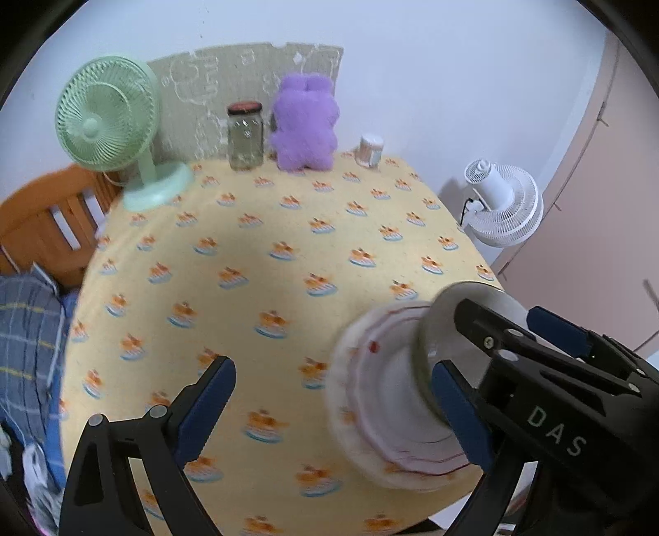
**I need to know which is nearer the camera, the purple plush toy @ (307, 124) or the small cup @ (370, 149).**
The purple plush toy

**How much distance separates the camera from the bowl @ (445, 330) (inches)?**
6.3 inches

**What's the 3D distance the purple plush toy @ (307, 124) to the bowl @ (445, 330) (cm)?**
45.2 centimeters

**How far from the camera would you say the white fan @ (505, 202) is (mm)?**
588 millimeters

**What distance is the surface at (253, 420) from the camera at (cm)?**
21.7 centimeters

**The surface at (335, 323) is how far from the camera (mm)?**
295 millimeters

